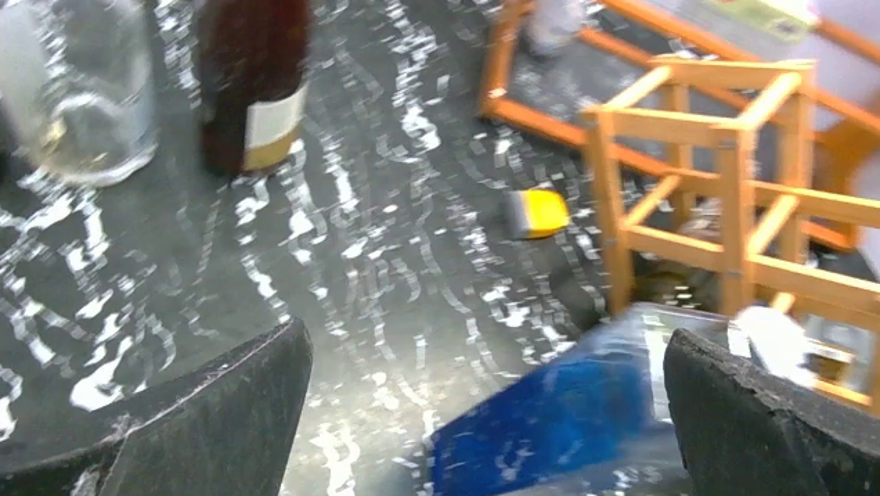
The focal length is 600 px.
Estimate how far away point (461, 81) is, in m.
0.63
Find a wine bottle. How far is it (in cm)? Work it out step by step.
Pixel: (255, 10)
Edge pixels: (198, 49), (307, 49)
Size in the image = 307 - 198 = 109 px
Physical size ~ 6.8 cm
Distance = focal length * physical size / size in the image = 600 * 6.8 / 109 = 37.4 cm
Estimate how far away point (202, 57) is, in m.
0.39
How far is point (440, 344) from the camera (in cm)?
49.6
